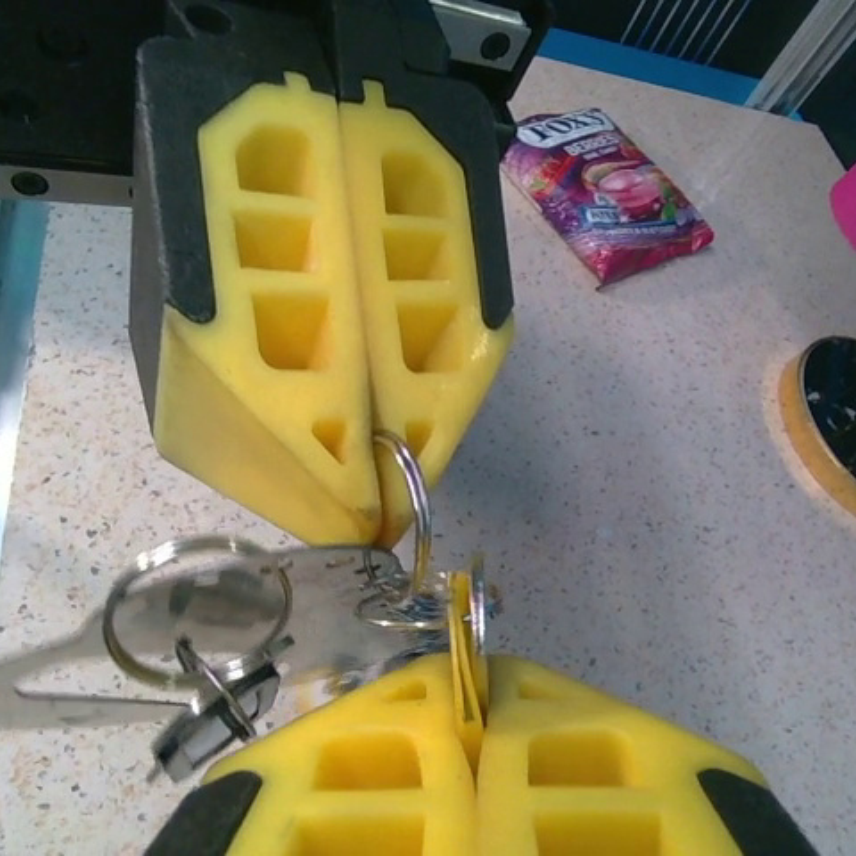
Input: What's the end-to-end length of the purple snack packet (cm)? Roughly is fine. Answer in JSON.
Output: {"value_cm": 15}
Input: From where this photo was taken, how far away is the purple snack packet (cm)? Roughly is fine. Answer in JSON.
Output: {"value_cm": 49}
